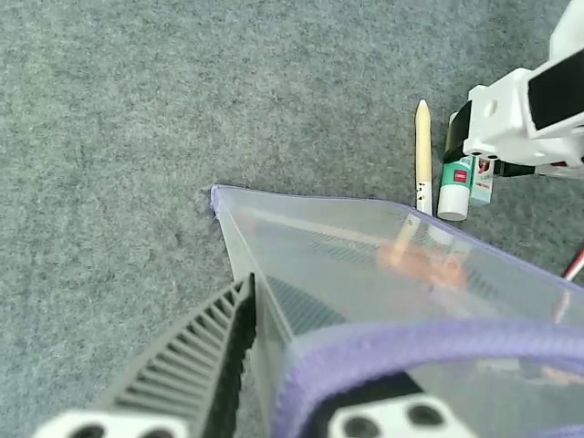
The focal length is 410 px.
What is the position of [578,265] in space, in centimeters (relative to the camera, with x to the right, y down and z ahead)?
(22.0, 3.5, 31.7)

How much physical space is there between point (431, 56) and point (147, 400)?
33.1 cm

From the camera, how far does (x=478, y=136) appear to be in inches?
9.51

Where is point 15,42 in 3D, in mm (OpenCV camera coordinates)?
(-179, -115, 268)

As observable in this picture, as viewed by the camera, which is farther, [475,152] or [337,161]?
[337,161]

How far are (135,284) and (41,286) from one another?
0.052 m

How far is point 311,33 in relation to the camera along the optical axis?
0.314 meters

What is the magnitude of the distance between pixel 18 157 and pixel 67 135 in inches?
1.20

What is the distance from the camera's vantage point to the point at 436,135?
31.8cm

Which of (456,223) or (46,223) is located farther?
(456,223)

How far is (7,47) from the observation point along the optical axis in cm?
26.6

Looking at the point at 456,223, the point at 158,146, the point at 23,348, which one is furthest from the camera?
the point at 456,223

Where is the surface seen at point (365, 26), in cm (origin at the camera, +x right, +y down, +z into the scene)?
(5.9, -15.2, 32.5)

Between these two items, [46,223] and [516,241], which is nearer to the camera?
[46,223]

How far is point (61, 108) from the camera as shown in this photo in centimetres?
26.4

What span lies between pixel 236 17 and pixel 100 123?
0.410ft

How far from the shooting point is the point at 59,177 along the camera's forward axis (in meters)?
0.256

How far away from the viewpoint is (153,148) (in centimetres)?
27.2

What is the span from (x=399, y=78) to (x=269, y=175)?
132 millimetres

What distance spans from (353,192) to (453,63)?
0.472ft

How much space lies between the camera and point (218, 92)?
0.289 m

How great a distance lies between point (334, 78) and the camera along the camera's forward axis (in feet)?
1.015

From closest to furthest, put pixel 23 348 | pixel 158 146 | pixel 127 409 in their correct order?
pixel 127 409, pixel 23 348, pixel 158 146
